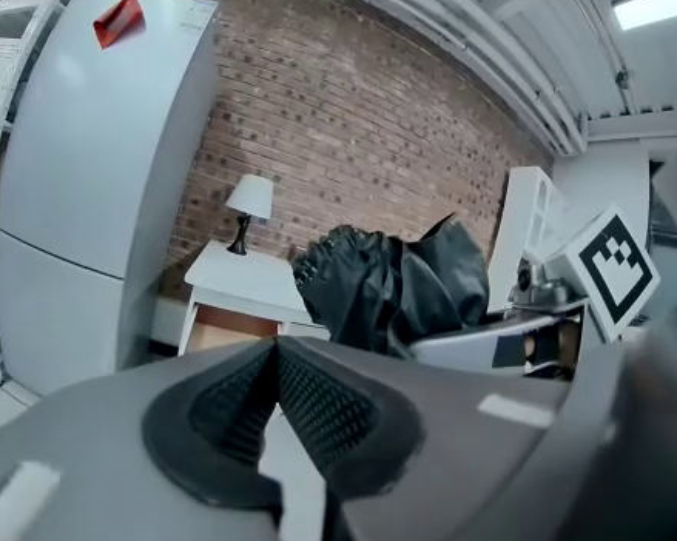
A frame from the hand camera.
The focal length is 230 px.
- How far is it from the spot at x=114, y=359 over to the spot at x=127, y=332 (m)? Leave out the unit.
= 0.108
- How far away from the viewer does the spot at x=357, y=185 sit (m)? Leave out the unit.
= 1.299
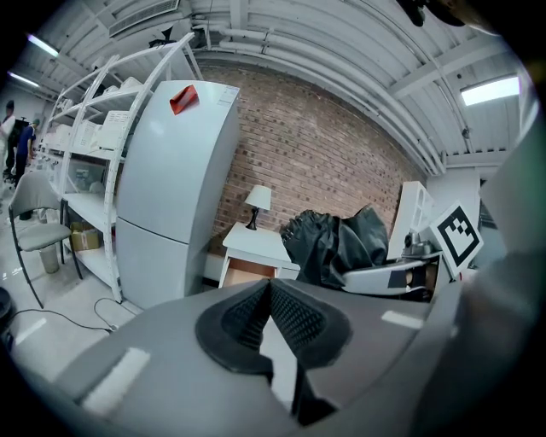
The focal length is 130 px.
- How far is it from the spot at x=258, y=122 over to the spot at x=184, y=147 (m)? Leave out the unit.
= 0.889
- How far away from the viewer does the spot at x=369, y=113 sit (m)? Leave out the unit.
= 1.200
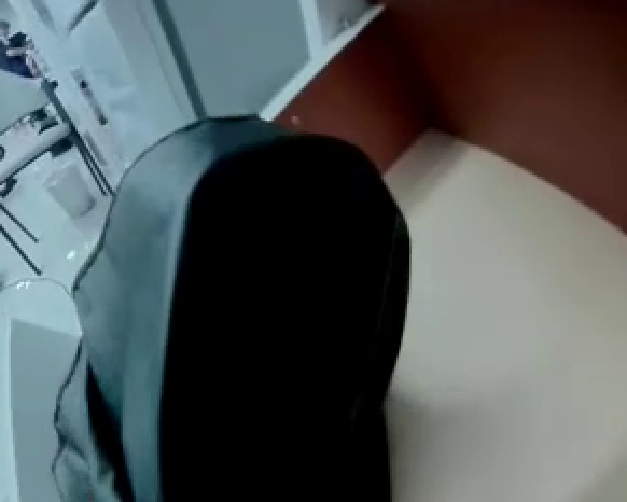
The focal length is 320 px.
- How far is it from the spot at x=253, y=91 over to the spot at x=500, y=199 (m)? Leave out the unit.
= 0.309
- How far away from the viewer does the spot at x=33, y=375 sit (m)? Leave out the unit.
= 0.116
